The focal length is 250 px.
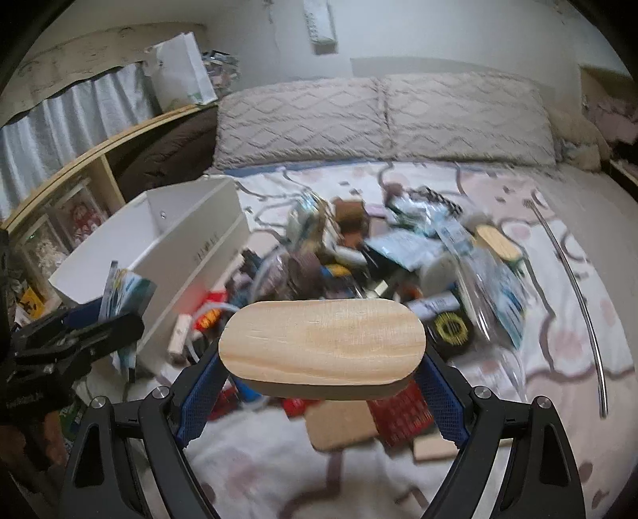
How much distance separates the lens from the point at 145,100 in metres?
0.704

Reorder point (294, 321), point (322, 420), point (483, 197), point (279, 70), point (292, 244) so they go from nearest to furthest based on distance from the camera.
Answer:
point (294, 321), point (322, 420), point (292, 244), point (483, 197), point (279, 70)

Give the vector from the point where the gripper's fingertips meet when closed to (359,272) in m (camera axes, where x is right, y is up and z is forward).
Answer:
(0.044, 0.040, 0.163)

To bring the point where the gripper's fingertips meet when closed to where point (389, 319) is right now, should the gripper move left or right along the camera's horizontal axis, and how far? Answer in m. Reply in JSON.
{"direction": "right", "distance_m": 0.026}

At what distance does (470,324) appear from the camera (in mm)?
195

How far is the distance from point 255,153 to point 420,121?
581 mm

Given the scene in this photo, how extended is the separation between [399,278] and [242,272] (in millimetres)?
209

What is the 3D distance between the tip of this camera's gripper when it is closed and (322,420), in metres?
0.095

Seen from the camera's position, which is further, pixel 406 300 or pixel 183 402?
pixel 406 300

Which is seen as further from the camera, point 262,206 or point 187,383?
point 262,206

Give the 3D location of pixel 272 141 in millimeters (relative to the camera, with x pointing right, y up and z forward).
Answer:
(-168, 468, 756)

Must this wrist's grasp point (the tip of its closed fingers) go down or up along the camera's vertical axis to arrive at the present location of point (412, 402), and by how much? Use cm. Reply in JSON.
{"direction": "down", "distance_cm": 5.9}

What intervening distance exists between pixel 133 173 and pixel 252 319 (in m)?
0.813

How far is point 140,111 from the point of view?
0.709 m

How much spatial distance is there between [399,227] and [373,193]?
0.617 feet

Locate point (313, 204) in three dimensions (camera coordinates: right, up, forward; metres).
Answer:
(-0.010, 0.090, 0.305)

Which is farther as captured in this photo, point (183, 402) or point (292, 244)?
point (292, 244)

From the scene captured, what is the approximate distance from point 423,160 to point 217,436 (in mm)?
820

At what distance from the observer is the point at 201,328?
27.4 centimetres

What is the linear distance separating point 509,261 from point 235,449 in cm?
38.3

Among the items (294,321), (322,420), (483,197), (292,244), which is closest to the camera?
(294,321)

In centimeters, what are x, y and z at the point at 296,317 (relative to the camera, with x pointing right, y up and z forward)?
(-1.0, -1.8, 10.1)

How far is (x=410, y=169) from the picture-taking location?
0.494 metres

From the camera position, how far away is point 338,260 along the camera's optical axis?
0.311 metres

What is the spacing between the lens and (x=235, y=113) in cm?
76.5

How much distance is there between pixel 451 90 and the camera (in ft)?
1.923

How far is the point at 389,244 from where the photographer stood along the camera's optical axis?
0.260m
